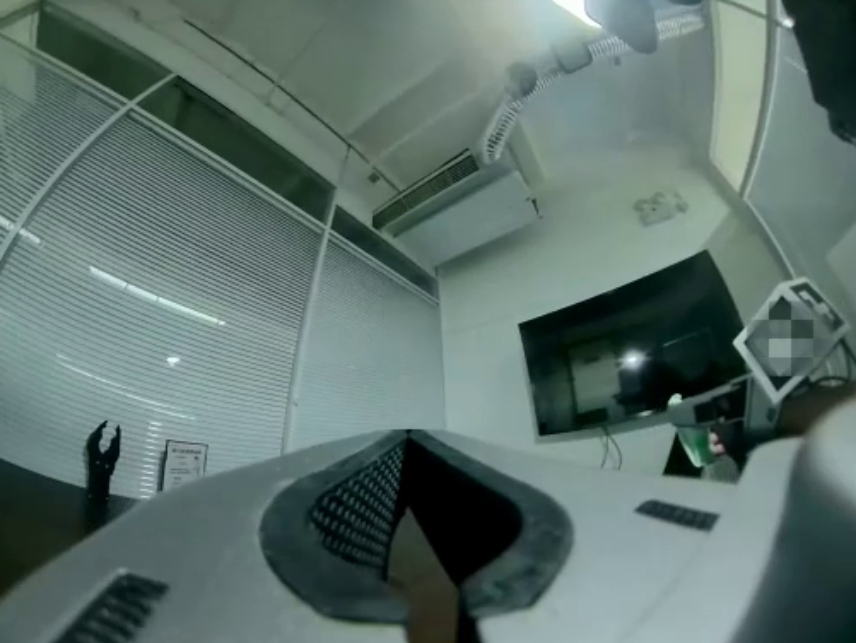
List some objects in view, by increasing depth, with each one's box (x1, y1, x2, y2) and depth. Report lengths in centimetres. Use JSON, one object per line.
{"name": "white window blind", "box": [290, 234, 444, 450], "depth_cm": 156.3}
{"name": "white air conditioner", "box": [372, 150, 540, 265], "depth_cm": 181.5}

